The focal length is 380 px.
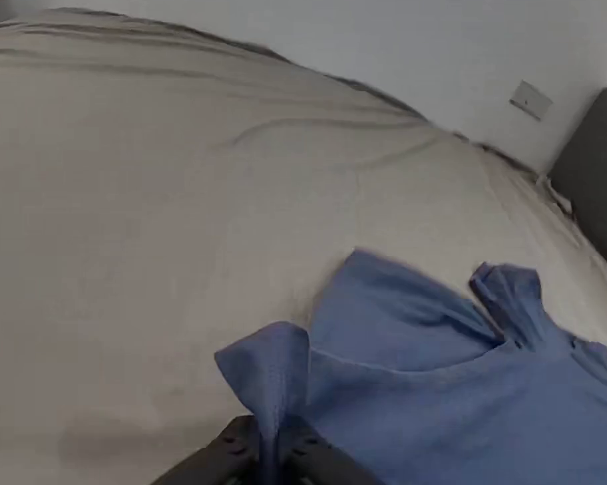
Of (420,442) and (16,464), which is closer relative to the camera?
(16,464)

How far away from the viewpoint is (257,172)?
21.22 inches

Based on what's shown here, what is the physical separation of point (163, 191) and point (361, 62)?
38.78 inches

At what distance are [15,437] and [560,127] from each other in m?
1.742

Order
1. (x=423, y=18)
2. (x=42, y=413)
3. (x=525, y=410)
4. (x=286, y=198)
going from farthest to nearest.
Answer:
(x=423, y=18)
(x=286, y=198)
(x=525, y=410)
(x=42, y=413)

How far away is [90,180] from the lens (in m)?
0.396

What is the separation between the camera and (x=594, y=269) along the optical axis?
0.870 meters

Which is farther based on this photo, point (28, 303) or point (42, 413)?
point (28, 303)

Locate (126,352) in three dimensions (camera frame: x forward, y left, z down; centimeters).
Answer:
(26.5, 13.8, 8.6)

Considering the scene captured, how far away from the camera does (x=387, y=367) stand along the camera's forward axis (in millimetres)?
325

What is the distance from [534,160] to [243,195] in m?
1.386

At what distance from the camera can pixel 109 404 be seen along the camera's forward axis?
23.0 centimetres

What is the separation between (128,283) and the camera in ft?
1.032

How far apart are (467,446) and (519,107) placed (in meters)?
1.345

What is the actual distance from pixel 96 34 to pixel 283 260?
2.819 ft

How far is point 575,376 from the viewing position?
0.412 metres

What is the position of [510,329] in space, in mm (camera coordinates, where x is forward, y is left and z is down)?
(446, -274, 111)

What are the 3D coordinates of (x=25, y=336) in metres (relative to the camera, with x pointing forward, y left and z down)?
(0.235, 0.215, 0.072)

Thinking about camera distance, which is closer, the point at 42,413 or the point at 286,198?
the point at 42,413

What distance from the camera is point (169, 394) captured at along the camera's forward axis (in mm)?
255

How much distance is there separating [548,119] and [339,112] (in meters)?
0.956

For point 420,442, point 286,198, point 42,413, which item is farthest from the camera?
point 286,198

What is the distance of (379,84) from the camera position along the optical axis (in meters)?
1.217
